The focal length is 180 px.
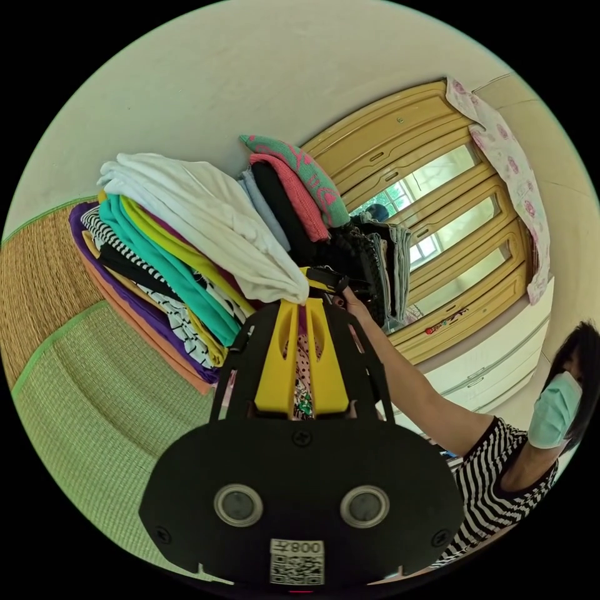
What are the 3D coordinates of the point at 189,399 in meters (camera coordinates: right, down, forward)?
(-0.354, 0.301, 0.441)

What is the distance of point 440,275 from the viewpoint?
123.8 cm

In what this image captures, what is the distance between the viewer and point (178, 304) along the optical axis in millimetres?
342

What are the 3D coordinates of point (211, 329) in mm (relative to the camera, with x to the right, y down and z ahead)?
(-189, 54, 339)

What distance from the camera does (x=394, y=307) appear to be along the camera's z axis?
0.966 meters

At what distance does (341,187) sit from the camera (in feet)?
3.592

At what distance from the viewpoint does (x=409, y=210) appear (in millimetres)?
1095

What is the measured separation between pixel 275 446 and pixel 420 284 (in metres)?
1.635

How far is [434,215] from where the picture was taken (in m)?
1.061

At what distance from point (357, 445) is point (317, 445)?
0.013 m

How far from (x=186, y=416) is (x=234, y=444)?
22.68 inches

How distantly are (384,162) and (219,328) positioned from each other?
145.5 centimetres

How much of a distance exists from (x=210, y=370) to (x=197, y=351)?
6.2cm

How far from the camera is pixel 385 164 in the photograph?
3.106 feet

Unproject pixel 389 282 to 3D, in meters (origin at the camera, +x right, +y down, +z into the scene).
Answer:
(0.497, -0.123, 0.913)

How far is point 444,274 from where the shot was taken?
1223mm

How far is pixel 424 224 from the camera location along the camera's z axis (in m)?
1.115

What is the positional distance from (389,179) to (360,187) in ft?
0.762
